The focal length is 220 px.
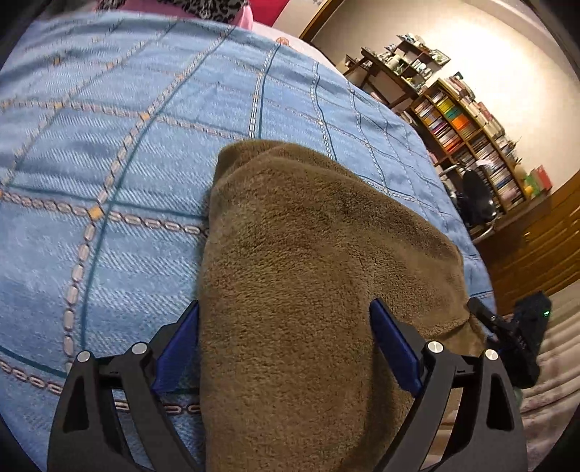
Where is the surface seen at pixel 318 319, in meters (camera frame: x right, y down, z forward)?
(0.013, 0.032, 0.085)

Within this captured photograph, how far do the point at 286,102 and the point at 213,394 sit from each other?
16.06 inches

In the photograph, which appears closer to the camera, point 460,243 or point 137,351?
point 137,351

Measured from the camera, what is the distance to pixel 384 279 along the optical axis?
118 mm

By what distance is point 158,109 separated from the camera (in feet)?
0.633

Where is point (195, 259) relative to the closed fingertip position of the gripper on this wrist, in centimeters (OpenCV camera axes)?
(-6.6, -2.1, 2.2)

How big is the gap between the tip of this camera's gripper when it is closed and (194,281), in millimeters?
66

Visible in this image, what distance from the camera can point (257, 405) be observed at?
6.3 centimetres

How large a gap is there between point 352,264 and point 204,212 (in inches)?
4.86

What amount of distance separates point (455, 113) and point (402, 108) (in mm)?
674

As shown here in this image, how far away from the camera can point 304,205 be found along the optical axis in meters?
0.114

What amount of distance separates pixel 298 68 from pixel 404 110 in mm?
2387

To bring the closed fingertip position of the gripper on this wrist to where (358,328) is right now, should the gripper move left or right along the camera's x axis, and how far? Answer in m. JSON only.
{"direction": "right", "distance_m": 0.032}

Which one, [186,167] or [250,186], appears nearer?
[250,186]

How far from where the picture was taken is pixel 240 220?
0.105 meters

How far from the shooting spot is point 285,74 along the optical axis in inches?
15.83

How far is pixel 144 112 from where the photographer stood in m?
0.181

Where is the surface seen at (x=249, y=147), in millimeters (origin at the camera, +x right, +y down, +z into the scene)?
(-27, -67, 150)

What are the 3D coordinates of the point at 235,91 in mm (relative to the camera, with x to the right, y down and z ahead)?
(-79, -229, 283)

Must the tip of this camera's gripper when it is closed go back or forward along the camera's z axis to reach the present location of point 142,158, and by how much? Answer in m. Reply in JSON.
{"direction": "forward", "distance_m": 0.028}

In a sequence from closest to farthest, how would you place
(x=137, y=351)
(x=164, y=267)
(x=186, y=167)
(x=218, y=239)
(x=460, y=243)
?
(x=137, y=351) → (x=218, y=239) → (x=164, y=267) → (x=186, y=167) → (x=460, y=243)

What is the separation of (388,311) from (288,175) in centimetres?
8.8

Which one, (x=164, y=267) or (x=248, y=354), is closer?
(x=248, y=354)

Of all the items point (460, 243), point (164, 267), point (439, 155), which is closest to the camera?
point (164, 267)

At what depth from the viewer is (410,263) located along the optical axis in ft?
0.453

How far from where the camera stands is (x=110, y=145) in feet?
0.476

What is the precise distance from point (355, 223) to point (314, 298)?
0.184 feet
